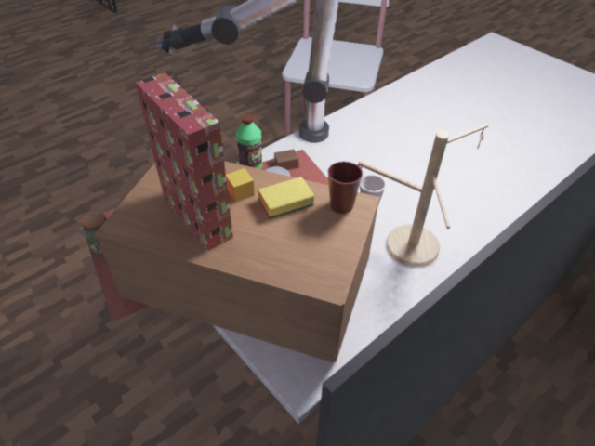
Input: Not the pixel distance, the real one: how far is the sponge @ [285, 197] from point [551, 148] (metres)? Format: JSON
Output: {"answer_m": 0.99}
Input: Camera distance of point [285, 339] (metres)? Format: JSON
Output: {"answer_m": 1.05}
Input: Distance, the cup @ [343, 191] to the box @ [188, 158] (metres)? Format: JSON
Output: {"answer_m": 0.33}
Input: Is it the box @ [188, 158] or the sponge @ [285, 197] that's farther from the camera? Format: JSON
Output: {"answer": "sponge"}
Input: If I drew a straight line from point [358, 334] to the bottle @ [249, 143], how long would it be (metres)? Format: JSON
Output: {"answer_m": 0.61}
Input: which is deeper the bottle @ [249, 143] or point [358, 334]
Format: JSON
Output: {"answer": "bottle @ [249, 143]"}
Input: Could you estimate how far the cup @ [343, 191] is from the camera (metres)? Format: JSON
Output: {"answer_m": 1.00}
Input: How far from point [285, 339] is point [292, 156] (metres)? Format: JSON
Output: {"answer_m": 0.61}
